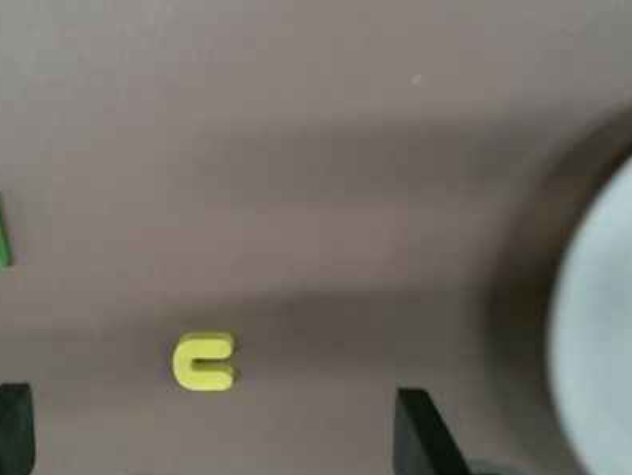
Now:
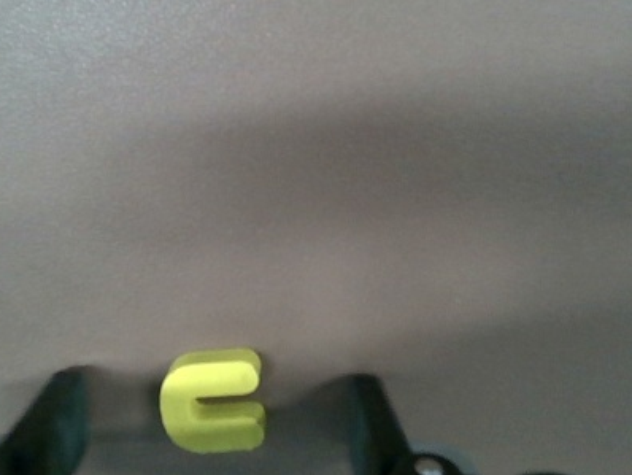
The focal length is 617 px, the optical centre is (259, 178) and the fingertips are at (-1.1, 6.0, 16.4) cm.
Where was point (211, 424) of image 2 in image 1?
[201, 374]
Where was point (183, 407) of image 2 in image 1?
[185, 363]
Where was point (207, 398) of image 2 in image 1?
[199, 359]
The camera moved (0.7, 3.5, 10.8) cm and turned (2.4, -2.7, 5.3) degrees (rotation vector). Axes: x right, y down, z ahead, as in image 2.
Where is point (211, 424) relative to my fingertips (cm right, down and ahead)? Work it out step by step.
Same point in image 1: (201, 374)
Lens distortion: small
With the camera's turn undone = (201, 374) rotated by (-2.4, 2.7, -5.3) degrees = (249, 406)
Parallax in x = 249 - 211 = 38 px
Pixels from centre = 249 - 259 = -10 px
Depth = (focal length × move right - pixels from centre × move ahead) / parallax = (617 × 0.7 - (-10) × 10.8) / 38 = (431.9 - (-108)) / 38 = 539.9 / 38 = 14.2 cm
Right of the camera = (x - centre x) × depth / focal length = (211 - 259) × 14.2 / 617 = -1.1 cm
Down from the camera = (y - centre y) × depth / focal length = (424 - 178) × 14.2 / 617 = 5.7 cm
Offset = (right, down, depth) - fingertips = (-1.1, 5.7, 14.2) - (-1.1, 6.0, 16.4) = (0.0, -0.3, -2.2) cm
Between the fingers? yes
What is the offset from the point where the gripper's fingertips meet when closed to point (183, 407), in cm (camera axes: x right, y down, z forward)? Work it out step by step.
Same point in image 1: (185, 363)
Lens distortion: small
With the camera's turn undone = (185, 363) rotated by (-2.4, 2.7, -5.3) degrees = (232, 396)
Parallax in x = 232 - 183 = 49 px
Pixels from centre = 232 - 259 = -27 px
Depth = (focal length × move right - pixels from centre × move ahead) / parallax = (617 × 0.7 - (-27) × 10.8) / 49 = (431.9 - (-291.6)) / 49 = 723.5 / 49 = 14.8 cm
Right of the camera = (x - centre x) × depth / focal length = (183 - 259) × 14.8 / 617 = -1.8 cm
Down from the camera = (y - centre y) × depth / focal length = (407 - 178) × 14.8 / 617 = 5.5 cm
Offset = (right, down, depth) - fingertips = (-1.8, 5.5, 14.8) - (-1.1, 6.0, 16.4) = (-0.7, -0.5, -1.6) cm
Between the fingers? yes
